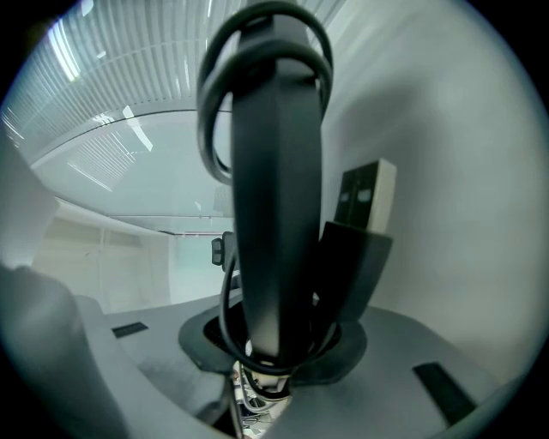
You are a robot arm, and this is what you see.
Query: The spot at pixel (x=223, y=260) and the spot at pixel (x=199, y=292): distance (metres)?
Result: Estimated: 1.93 m.
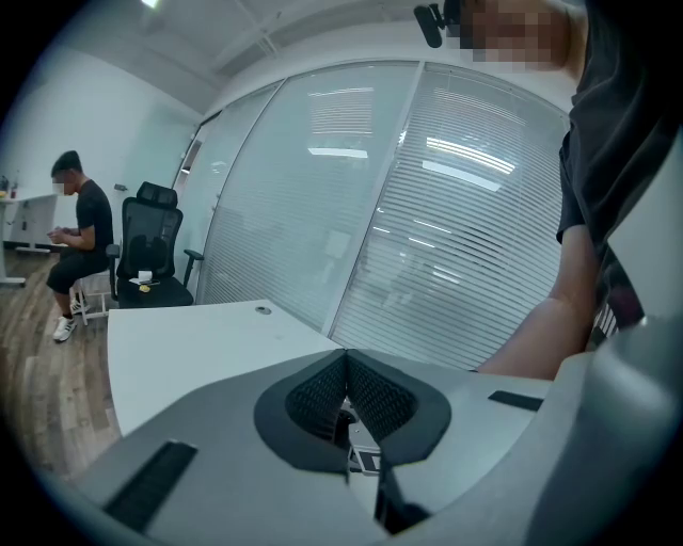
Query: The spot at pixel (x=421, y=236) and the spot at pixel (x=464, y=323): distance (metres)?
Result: Estimated: 0.33 m.
